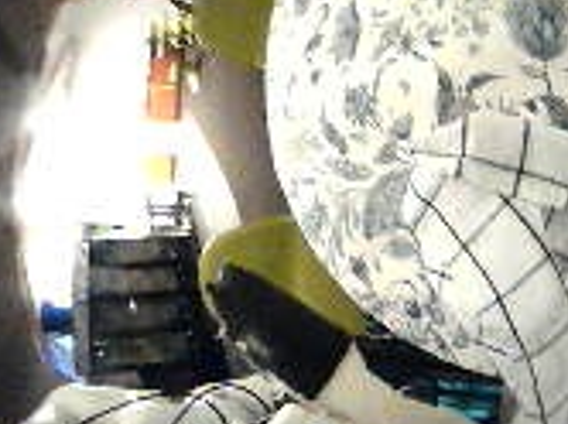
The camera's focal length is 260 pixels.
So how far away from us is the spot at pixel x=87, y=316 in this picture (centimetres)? approximately 265 cm
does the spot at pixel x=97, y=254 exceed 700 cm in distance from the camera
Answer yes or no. no
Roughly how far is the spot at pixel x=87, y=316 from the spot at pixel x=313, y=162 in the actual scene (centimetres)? approximately 365 cm
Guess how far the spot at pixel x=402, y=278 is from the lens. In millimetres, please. approximately 352 mm
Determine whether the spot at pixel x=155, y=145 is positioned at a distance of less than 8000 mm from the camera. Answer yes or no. yes
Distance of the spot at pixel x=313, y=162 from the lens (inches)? approximately 20 in
